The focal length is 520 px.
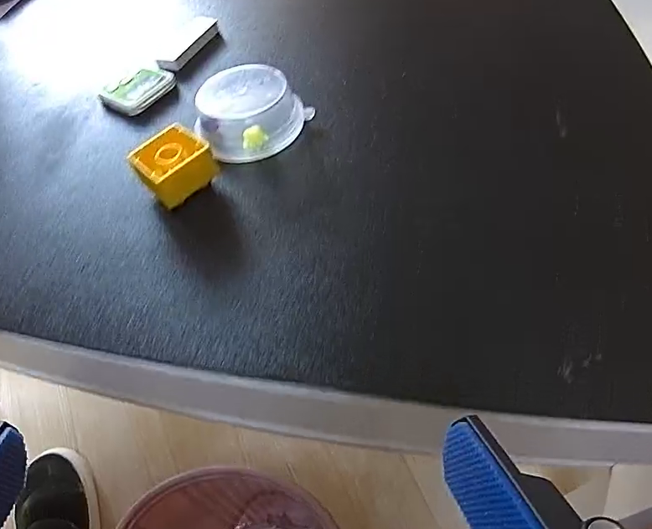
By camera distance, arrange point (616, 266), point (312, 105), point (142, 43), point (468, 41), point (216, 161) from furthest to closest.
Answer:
point (142, 43) → point (468, 41) → point (312, 105) → point (216, 161) → point (616, 266)

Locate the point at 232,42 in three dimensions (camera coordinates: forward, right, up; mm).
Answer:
(341, -62, 160)

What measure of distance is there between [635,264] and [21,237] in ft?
1.02

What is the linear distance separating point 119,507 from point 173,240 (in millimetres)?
507

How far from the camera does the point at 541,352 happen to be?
188 mm

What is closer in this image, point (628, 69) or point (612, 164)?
point (612, 164)

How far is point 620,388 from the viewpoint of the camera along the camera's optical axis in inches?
6.89

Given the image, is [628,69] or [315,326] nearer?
[315,326]

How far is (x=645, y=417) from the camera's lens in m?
0.17

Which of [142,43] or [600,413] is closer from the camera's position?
[600,413]

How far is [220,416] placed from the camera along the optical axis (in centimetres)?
21.4

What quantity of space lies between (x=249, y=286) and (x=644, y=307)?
174 millimetres

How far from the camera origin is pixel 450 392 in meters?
0.18

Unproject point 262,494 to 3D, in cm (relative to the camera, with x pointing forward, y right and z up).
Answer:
(45.4, -5.4, -21.8)

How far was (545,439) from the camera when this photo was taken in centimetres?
17.9

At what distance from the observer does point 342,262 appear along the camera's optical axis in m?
0.22

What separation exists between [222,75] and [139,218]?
9.4cm

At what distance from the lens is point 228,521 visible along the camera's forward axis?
51.3 centimetres

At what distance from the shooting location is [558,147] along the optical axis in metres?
0.25

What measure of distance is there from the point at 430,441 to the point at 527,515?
0.383 ft

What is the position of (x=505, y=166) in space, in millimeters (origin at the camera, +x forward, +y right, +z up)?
(246, 92, 49)

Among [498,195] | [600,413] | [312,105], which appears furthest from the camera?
[312,105]

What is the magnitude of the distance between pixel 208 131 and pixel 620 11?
0.36 m
